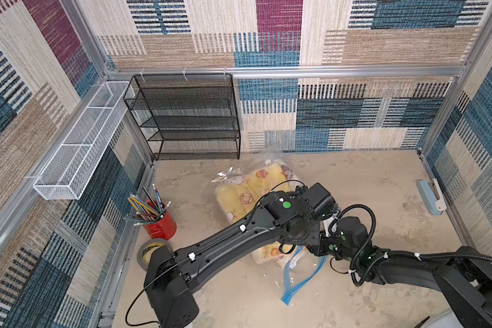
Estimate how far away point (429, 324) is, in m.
0.62
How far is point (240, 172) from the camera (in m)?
1.10
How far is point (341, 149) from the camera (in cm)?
125.9
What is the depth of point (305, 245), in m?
0.69
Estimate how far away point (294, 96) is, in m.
1.06
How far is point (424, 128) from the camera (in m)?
1.18
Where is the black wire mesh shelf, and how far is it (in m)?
(177, 114), 1.115 m
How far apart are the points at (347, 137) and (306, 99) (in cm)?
26.2
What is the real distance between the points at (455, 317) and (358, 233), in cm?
25.1
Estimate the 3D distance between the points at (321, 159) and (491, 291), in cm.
81.4
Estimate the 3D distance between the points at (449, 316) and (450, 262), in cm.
11.4
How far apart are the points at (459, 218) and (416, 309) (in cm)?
41.3
